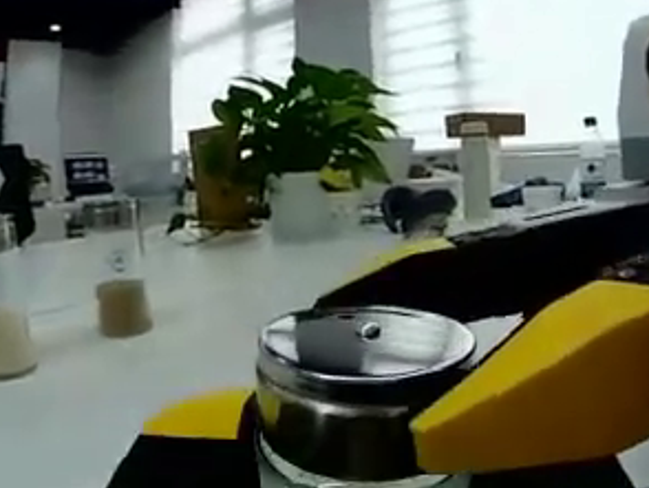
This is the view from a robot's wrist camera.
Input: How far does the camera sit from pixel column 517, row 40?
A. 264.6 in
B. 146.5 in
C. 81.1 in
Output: C. 81.1 in
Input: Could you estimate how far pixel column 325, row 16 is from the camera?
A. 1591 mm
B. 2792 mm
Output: B. 2792 mm
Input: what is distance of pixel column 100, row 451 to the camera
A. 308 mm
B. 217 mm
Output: B. 217 mm
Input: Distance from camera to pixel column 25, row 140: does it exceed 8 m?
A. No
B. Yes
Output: A. No
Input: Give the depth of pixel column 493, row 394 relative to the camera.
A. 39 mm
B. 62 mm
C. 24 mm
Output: B. 62 mm
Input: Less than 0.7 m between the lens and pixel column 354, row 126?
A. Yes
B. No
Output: B. No
